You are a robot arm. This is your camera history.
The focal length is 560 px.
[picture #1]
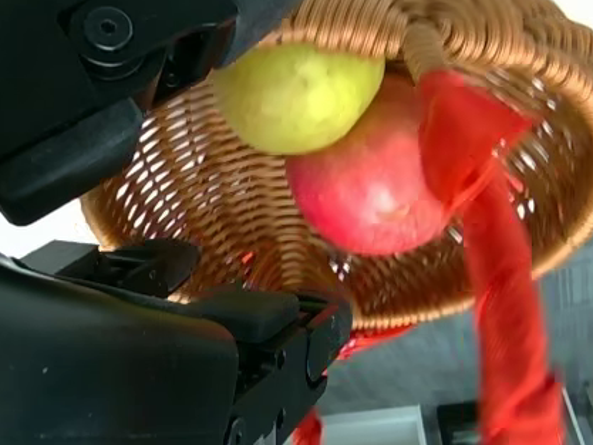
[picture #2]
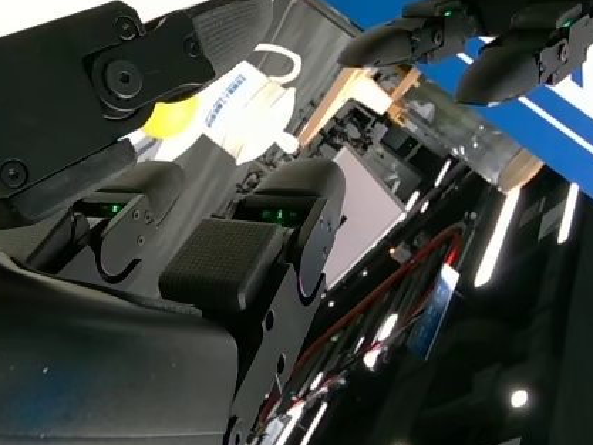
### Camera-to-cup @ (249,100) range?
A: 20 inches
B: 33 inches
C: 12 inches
A: 20 inches

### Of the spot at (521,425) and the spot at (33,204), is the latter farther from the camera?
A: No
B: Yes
A: No

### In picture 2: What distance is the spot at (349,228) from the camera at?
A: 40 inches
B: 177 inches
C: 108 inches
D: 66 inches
D: 66 inches

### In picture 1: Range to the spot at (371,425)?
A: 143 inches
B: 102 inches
A: 143 inches

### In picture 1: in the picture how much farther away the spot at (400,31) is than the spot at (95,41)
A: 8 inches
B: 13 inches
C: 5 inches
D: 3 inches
D: 3 inches

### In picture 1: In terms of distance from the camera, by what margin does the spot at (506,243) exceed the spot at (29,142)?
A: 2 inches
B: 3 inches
B: 3 inches

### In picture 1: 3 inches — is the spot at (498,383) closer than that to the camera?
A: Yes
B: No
B: No

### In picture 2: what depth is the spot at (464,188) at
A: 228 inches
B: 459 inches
A: 228 inches

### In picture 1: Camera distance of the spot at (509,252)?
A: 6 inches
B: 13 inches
A: 6 inches

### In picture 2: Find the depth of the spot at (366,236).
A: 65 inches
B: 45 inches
A: 65 inches

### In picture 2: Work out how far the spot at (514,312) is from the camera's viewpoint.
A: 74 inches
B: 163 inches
B: 163 inches

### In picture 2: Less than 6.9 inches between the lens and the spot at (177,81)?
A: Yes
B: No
A: Yes

